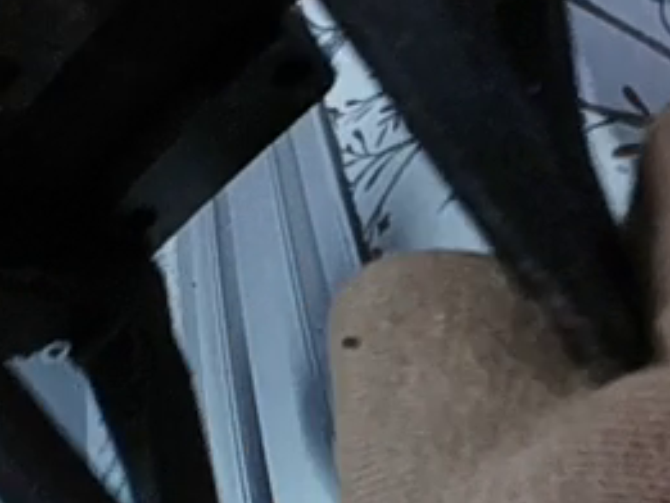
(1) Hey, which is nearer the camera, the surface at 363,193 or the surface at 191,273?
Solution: surface at 363,193
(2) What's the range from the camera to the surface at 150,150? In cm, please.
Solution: 14.4
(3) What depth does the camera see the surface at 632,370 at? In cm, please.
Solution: 7.8
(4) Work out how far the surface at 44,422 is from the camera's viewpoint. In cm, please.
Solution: 11.3
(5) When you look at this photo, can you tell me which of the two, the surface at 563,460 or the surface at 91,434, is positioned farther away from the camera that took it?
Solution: surface at 91,434
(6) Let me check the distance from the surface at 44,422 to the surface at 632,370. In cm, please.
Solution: 7.7
